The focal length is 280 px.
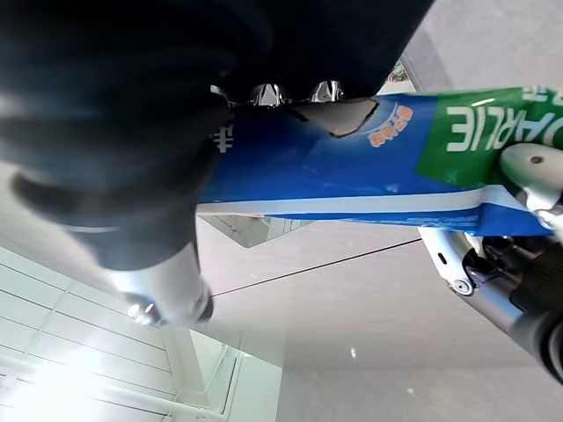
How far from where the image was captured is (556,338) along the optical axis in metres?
0.175

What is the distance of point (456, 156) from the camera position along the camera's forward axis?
0.096 meters

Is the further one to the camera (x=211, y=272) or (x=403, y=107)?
(x=211, y=272)

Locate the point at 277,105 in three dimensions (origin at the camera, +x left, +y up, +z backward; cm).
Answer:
(-0.3, 4.0, -9.3)

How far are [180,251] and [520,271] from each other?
0.239 meters

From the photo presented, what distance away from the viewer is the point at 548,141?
8.5 cm

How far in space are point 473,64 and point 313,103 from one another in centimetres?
41.4

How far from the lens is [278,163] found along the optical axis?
87mm

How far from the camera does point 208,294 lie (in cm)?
13.8

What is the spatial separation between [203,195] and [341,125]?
0.050 metres

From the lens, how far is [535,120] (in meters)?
0.084

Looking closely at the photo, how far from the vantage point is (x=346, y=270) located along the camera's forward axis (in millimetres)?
836

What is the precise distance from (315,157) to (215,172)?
1.25 inches

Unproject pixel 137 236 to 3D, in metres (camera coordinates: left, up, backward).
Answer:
(0.032, -0.003, -0.070)

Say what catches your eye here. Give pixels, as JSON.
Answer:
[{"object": "tube", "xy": [351, 167]}]

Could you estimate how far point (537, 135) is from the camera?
0.085 metres

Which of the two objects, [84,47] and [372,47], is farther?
[372,47]

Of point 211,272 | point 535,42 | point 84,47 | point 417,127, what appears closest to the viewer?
point 84,47
